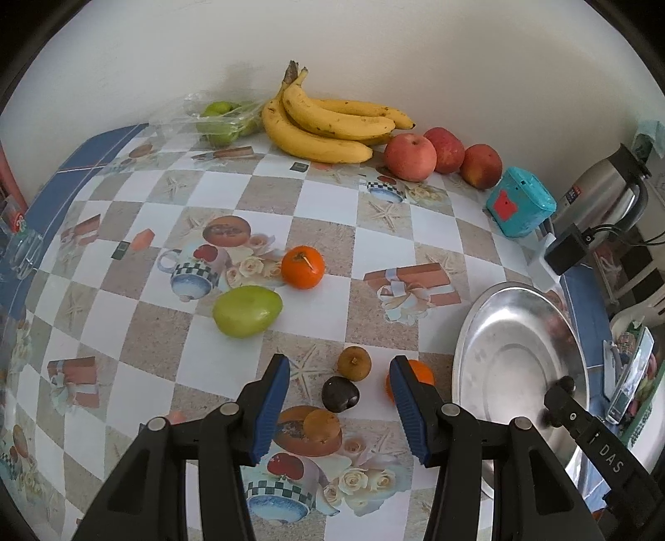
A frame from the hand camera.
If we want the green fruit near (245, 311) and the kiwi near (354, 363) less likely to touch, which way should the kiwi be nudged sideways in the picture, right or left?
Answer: right
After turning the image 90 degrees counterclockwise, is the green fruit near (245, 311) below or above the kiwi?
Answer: below
